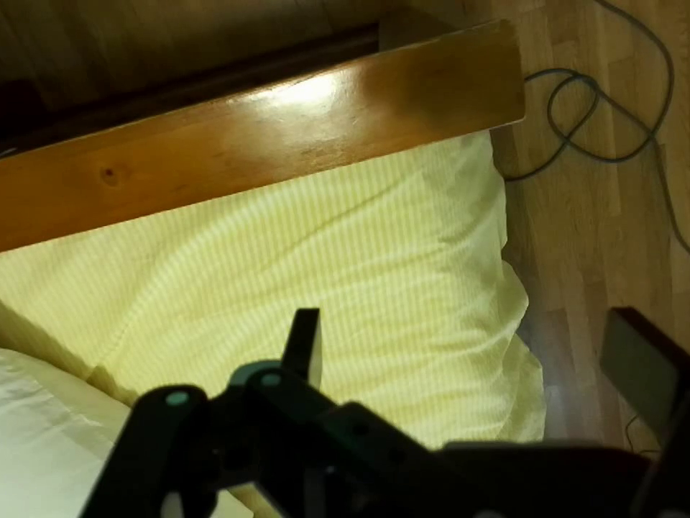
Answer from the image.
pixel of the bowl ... bowl not found
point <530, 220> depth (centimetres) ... 140.0
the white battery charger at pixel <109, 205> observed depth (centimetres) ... not in the image
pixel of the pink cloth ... no pink cloth in view
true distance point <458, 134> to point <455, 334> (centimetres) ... 25.5
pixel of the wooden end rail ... <226, 144>
